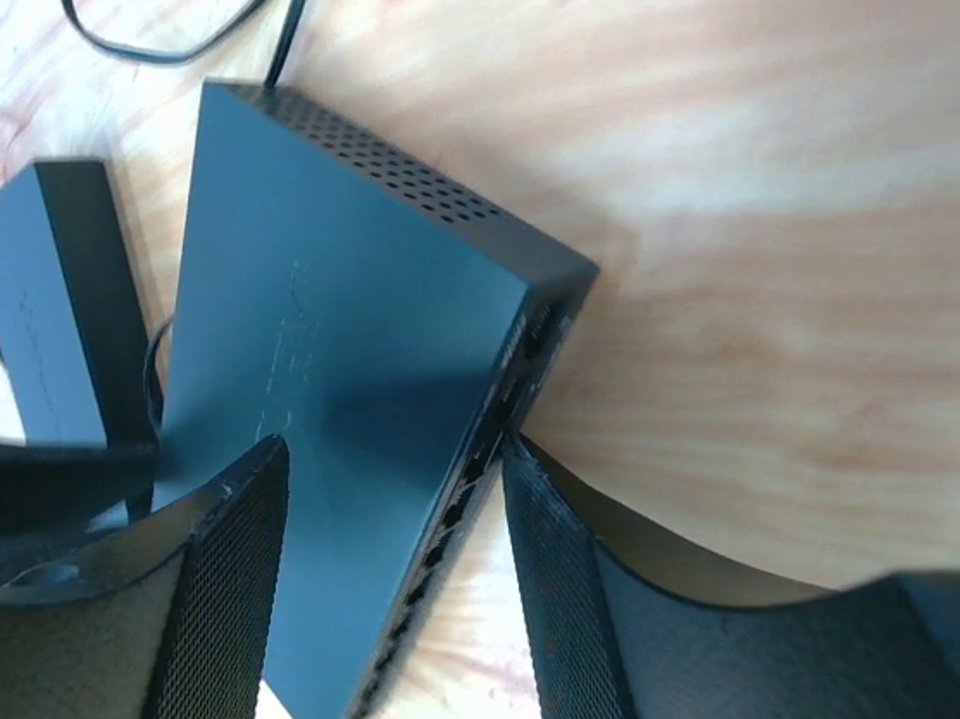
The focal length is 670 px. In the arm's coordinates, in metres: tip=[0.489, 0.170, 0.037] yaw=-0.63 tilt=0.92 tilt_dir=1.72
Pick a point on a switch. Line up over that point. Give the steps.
Switch: at (340, 362)
Spot straight below the gripper: (396, 450)
Gap right in the picture ≈ -0.008 m
Gap up in the picture ≈ 0.021 m
Picture right, in the arm's axes = (cos(yaw), sin(yaw)) = (cos(-0.63), sin(-0.63)) = (0.808, -0.589)
Picture up, in the arm's axes = (-sin(yaw), cos(yaw)) = (0.589, 0.808)
Move = gap right × picture right + gap up × picture up = -0.008 × (0.808, -0.589) + 0.021 × (0.589, 0.808) = (0.006, 0.022) m
Target = tip + move = (0.489, 0.170) + (0.006, 0.022) = (0.495, 0.192) m
Length of the move = √(0.006² + 0.022²) = 0.023 m
Lined up before moving (within 0.02 m)? 0.023 ≥ 0.02, so no
